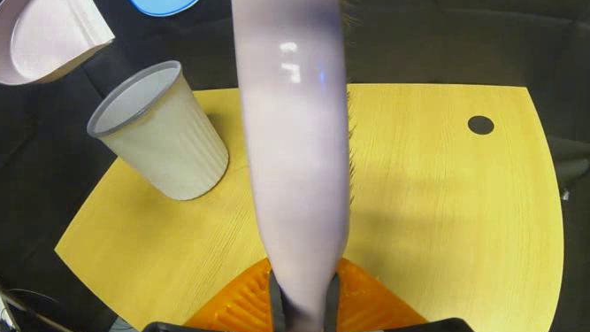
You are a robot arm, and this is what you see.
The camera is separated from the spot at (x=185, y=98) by 435 millimeters.
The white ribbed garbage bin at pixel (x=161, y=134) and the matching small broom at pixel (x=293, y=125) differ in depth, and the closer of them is the matching small broom.
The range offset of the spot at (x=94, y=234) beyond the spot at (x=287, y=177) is 506 millimeters.
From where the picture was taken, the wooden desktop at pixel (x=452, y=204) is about 363 millimeters away.
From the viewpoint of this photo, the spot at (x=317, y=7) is 74 millimeters away.
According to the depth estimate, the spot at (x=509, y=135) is 402 millimeters from the camera.
